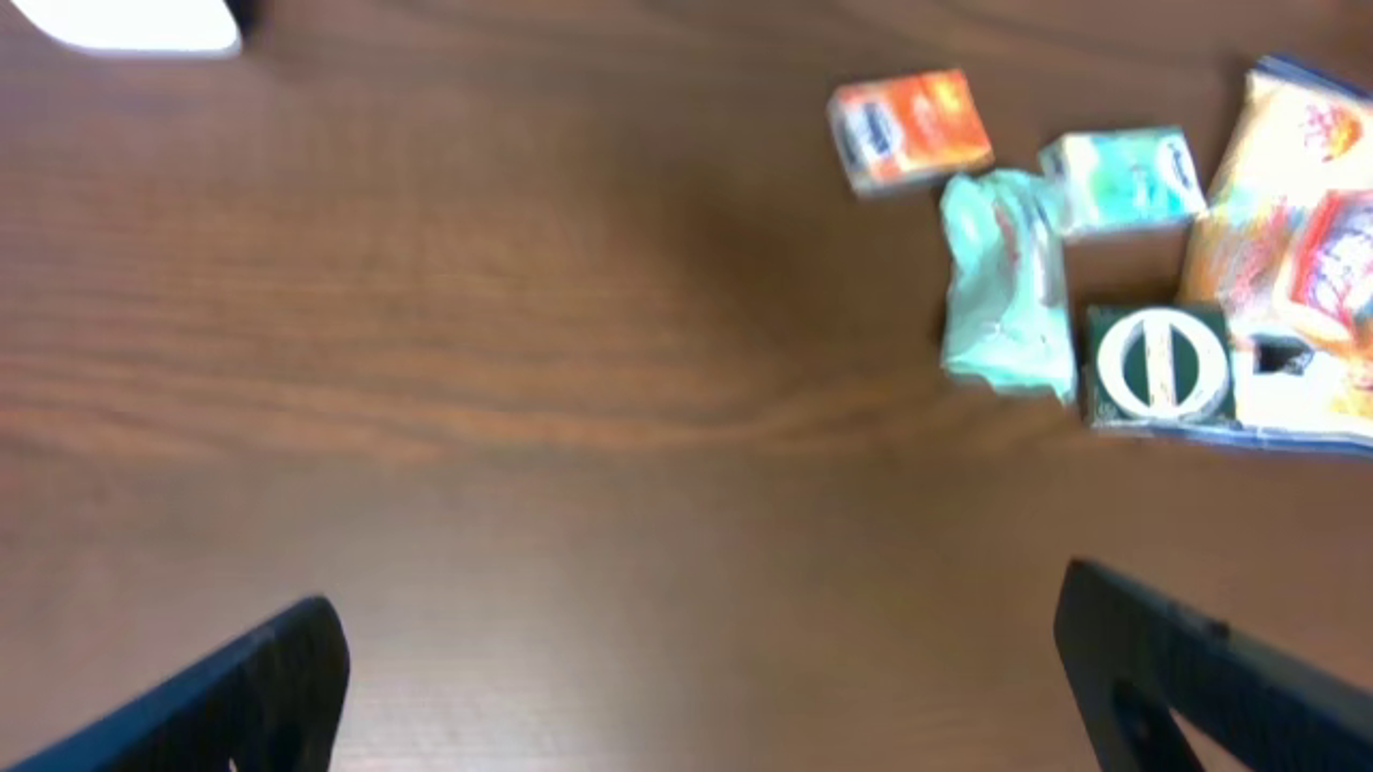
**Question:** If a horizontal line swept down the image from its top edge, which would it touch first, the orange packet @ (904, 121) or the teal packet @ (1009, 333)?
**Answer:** the orange packet

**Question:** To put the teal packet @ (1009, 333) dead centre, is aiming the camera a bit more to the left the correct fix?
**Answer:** no

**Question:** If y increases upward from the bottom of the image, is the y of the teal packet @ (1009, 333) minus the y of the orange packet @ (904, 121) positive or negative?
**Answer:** negative

